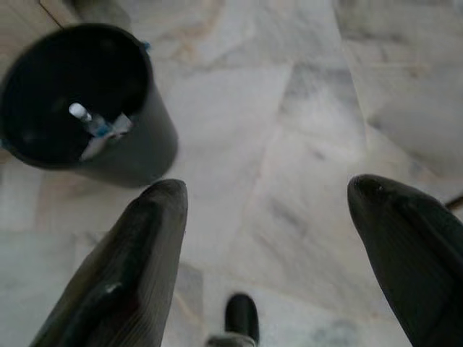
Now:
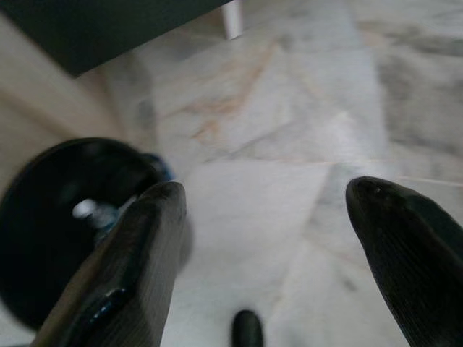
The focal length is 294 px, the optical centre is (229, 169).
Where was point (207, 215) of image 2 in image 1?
[190, 118]
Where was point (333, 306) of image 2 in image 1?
[308, 175]
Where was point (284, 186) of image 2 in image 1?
[255, 85]
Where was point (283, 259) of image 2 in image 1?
[260, 143]
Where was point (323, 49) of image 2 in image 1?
out of view
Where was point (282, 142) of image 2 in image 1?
[250, 51]
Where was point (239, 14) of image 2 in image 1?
out of view
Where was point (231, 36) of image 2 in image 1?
out of view
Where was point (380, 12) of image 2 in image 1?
out of view
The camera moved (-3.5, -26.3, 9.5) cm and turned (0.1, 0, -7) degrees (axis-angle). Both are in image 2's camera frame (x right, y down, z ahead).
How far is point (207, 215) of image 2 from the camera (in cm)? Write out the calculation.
Same point in image 1: (190, 118)
Lens distortion: small
Corrected for the turn = (190, 118) rotated by (-0.1, 0, 7) degrees = (196, 114)
Shift in y = 114 - 215 = -101 px
Pixels from centre = 114 - 169 = -55 px
Depth = (focal length · move down - pixels from centre · move ahead) / shift = (294 · (-26.3) - (-55) · 9.5) / (-101) = (-7732.2 - (-522.5)) / (-101) = -7209.7 / (-101) = 71.4 cm
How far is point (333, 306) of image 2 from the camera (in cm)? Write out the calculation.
Same point in image 1: (308, 175)
Lens distortion: small
Corrected for the turn = (308, 175) rotated by (-0.1, 0, 7) degrees = (307, 185)
Shift in y = 185 - 306 = -121 px
Pixels from centre = 185 - 169 = 16 px
Depth = (focal length · move down - pixels from centre · move ahead) / shift = (294 · (-26.3) - 16 · 9.5) / (-121) = (-7732.2 - 152) / (-121) = -7884.2 / (-121) = 65.2 cm
